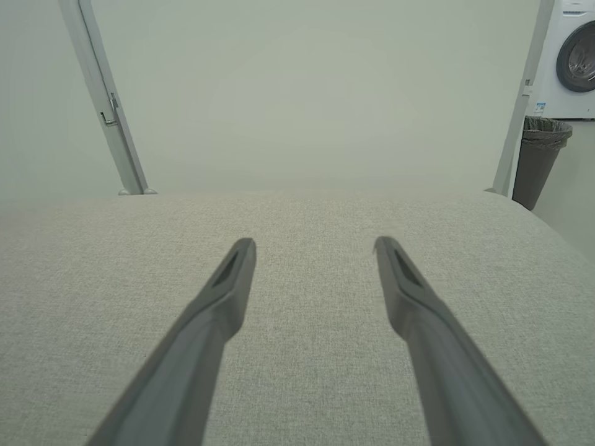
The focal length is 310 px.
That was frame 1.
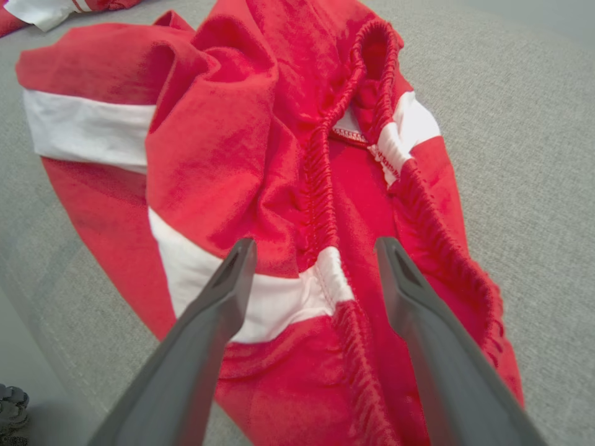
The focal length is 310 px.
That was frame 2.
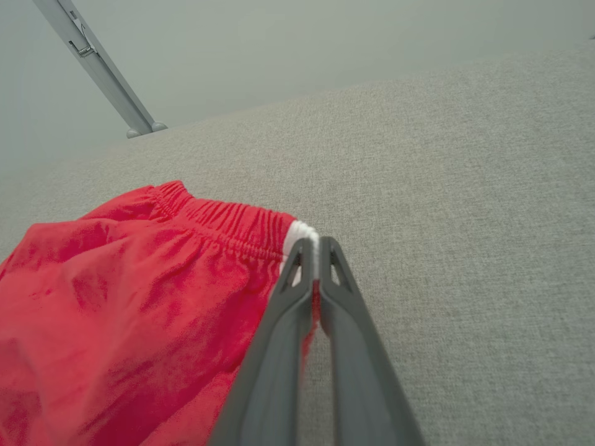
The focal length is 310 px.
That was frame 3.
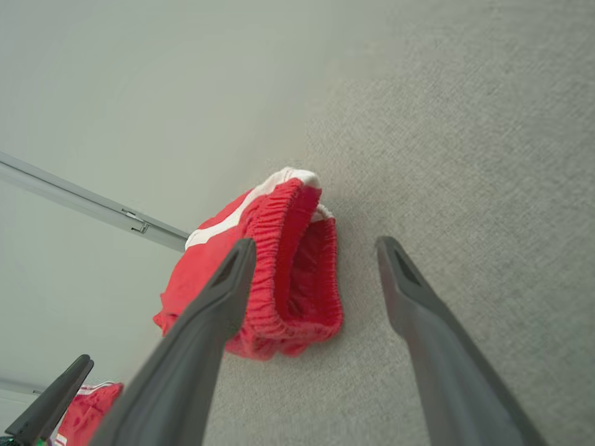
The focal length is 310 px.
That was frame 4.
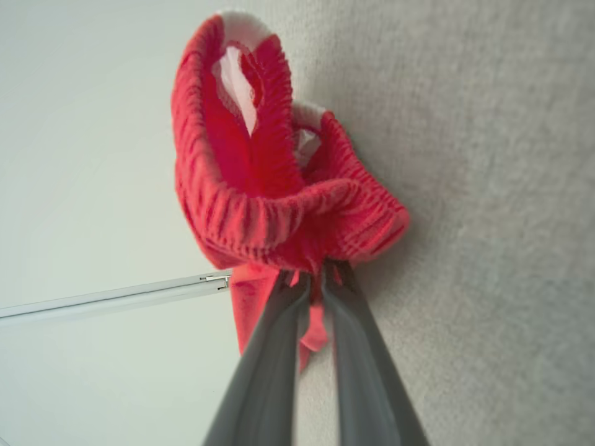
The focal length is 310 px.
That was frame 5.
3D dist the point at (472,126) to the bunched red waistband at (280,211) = 5.1 centimetres
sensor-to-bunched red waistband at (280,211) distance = 7.9 centimetres
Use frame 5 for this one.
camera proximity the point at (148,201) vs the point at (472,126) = The point at (472,126)
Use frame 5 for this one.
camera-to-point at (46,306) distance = 70.4 centimetres
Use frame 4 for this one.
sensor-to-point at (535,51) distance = 13.4 centimetres
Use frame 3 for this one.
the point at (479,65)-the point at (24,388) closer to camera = The point at (24,388)
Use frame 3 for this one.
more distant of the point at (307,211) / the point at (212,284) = The point at (307,211)
